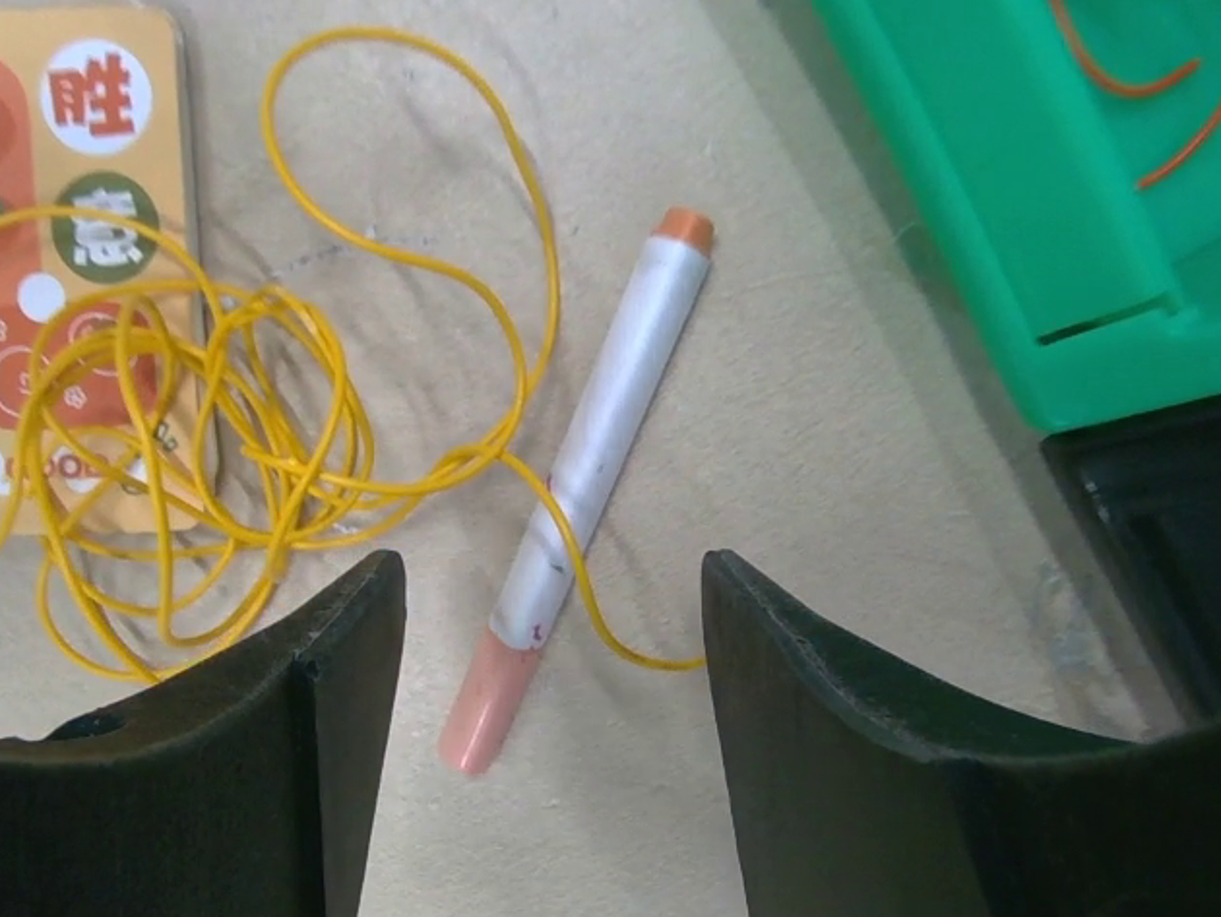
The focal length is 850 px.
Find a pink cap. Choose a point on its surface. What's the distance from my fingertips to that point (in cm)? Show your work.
Where the fingertips would meet: pixel (551, 565), depth ≈ 15.0 cm
Pink cap: pixel (500, 667), depth ≈ 17.4 cm
Ahead = object depth - fingertip depth = 17.4 - 15.0 = 2.4 cm
Right of the fingertips ≈ -1.1 cm
Down from the fingertips ≈ 2.4 cm
Distance = √(ahead² + right² + down²) = √(2.4² + (-1.1)² + 2.4²) = 3.6 cm
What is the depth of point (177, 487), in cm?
17.5
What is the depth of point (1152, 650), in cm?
14.7
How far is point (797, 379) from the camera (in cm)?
17.1
